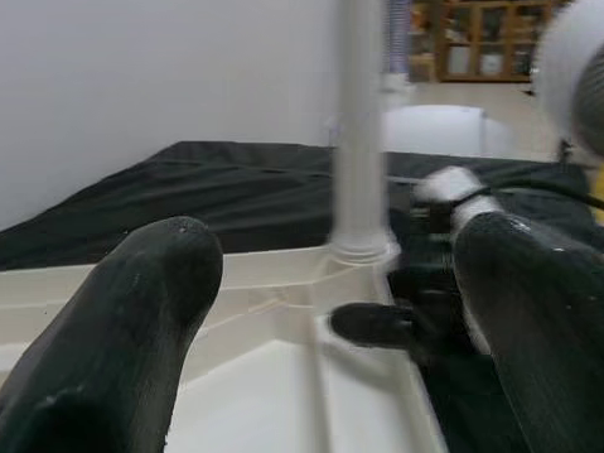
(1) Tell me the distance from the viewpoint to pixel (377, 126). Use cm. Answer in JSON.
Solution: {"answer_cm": 35.3}
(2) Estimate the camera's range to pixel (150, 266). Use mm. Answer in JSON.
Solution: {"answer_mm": 76}
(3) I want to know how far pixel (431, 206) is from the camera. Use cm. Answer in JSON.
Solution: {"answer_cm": 29.1}
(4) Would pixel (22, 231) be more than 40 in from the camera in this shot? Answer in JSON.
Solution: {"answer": false}
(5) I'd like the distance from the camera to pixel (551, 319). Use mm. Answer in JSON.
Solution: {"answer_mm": 70}
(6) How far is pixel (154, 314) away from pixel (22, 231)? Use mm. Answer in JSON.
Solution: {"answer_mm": 553}
